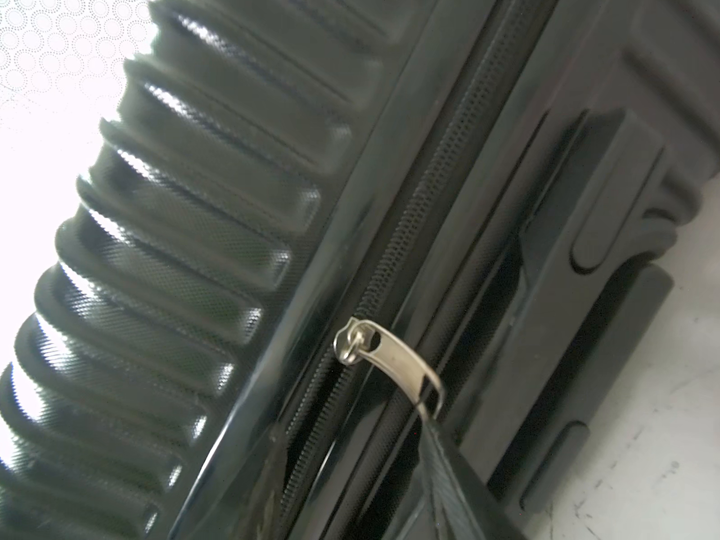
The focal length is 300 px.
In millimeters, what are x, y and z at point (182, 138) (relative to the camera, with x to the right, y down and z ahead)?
(-52, -36, 86)

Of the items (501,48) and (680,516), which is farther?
(680,516)

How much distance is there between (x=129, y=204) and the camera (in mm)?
88

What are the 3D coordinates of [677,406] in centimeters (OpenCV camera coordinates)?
(11.8, 4.7, 11.8)

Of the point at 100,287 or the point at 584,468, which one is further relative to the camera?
the point at 584,468

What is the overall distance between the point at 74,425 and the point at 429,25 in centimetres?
15.6

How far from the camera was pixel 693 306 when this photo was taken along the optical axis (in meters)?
0.125

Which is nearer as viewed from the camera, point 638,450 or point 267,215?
point 267,215

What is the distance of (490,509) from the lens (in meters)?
0.063

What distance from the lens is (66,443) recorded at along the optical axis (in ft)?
0.313

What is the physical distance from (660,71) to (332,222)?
0.343ft

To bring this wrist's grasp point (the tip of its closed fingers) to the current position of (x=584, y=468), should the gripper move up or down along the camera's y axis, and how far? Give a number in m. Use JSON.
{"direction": "down", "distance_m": 0.030}

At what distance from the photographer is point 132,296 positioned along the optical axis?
9.1cm

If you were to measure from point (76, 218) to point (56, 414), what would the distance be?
59mm

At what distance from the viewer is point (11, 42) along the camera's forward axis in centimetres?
46.2

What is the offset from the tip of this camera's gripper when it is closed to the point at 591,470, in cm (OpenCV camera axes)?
(10.1, 2.9, 3.7)

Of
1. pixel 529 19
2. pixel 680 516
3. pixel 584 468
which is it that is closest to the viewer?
pixel 529 19

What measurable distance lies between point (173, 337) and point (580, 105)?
13.8 cm

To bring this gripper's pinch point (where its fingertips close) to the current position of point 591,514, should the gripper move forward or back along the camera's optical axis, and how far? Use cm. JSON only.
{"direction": "forward", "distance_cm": 3.1}

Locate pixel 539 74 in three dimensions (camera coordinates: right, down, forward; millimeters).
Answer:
(48, -49, 82)

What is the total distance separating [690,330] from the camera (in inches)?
4.85

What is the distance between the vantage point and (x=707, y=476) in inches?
4.12

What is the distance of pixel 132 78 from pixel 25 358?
88mm

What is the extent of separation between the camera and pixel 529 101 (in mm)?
84

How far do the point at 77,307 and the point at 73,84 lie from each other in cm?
67.4

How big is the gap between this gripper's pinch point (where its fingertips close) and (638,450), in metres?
0.115

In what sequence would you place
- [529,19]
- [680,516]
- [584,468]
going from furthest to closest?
[584,468], [680,516], [529,19]
